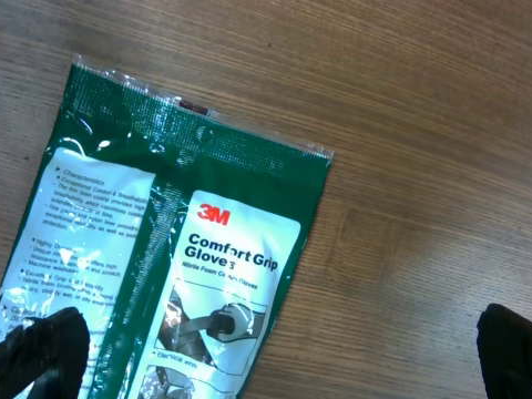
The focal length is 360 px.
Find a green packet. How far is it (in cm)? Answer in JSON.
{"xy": [175, 197], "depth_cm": 19.5}
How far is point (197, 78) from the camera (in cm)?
20.2
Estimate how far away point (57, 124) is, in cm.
18.7
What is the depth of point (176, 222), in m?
0.19
